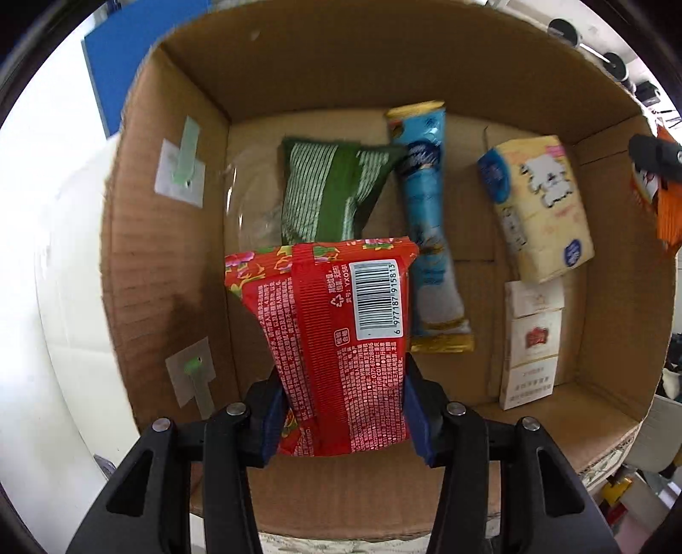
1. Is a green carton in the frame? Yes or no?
no
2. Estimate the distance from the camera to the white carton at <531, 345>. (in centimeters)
16.2
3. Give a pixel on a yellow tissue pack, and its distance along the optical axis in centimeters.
<537, 205>, 11.8 cm
